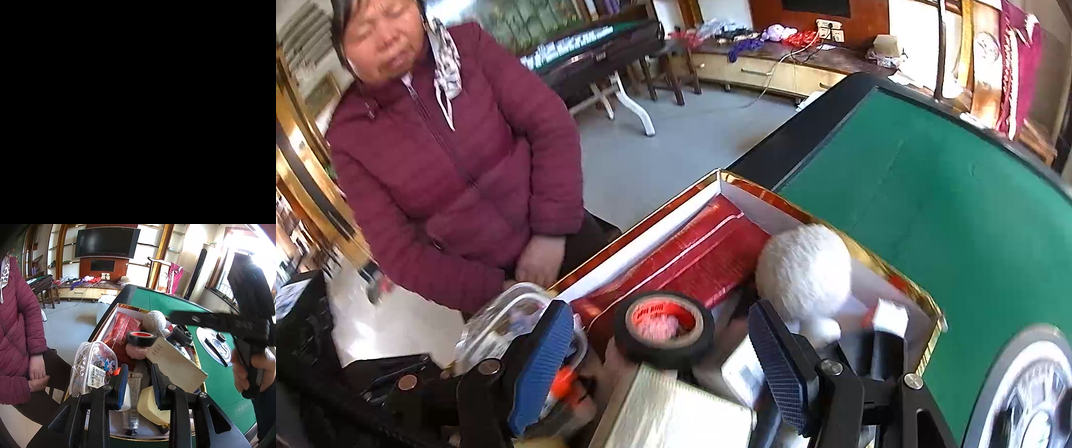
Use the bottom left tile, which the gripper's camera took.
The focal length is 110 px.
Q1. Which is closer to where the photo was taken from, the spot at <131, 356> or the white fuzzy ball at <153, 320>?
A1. spot at <131, 356>

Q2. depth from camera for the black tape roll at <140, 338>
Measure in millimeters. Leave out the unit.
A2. 187

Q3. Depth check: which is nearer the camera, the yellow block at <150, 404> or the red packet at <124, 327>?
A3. yellow block

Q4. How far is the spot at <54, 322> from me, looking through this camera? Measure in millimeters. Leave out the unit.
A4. 1184

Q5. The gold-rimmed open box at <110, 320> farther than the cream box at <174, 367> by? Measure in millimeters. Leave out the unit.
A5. 102

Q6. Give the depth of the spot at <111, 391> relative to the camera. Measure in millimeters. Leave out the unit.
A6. 75

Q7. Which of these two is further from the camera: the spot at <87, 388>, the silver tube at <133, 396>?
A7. silver tube at <133, 396>

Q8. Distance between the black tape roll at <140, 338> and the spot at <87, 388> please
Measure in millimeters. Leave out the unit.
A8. 120

